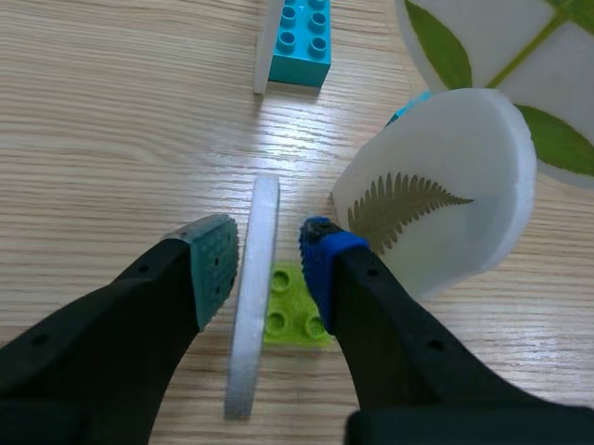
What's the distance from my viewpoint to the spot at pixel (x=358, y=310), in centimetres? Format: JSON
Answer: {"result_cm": 8.7}
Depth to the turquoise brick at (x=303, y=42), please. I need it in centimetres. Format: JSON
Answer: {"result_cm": 18.3}
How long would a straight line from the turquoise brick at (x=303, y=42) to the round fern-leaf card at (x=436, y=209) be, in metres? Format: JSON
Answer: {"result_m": 0.121}
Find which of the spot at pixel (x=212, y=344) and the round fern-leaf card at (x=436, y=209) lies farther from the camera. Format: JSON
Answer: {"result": "spot at pixel (x=212, y=344)"}
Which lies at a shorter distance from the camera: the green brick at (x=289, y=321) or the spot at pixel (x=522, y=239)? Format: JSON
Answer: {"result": "green brick at (x=289, y=321)"}
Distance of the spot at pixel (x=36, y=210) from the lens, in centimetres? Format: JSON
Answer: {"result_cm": 15.7}
